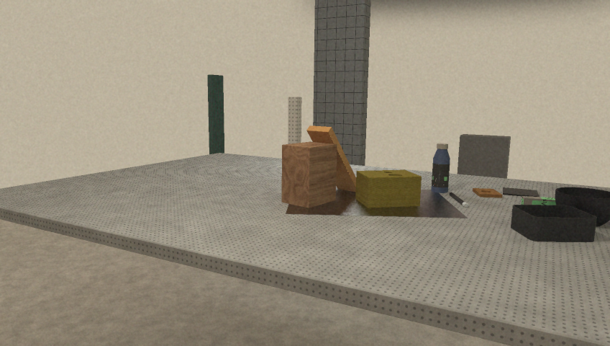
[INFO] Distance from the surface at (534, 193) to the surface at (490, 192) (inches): 5.1
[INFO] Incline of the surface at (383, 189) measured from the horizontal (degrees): 90
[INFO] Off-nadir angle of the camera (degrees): 80
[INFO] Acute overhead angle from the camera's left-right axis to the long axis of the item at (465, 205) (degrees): 88
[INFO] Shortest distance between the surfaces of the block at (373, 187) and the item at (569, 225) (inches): 8.6
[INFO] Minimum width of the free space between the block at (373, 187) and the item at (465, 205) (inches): 4.0
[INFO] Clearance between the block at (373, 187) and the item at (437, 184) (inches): 4.6
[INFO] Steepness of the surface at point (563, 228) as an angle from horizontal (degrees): 90
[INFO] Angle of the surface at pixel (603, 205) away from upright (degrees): 4
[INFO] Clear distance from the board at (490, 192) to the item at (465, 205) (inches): 2.7
